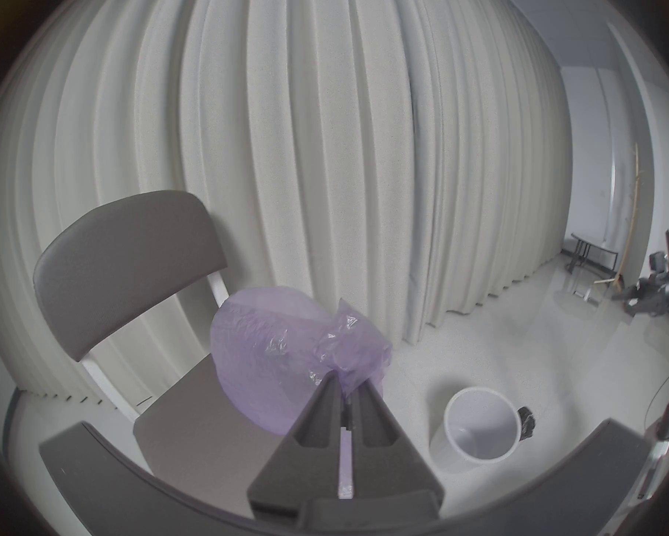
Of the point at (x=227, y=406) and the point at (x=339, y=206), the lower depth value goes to the point at (x=227, y=406).
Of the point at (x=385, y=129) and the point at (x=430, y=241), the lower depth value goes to the point at (x=385, y=129).
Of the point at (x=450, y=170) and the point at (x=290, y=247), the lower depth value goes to the point at (x=290, y=247).
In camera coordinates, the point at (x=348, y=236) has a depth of 63.9 cm.
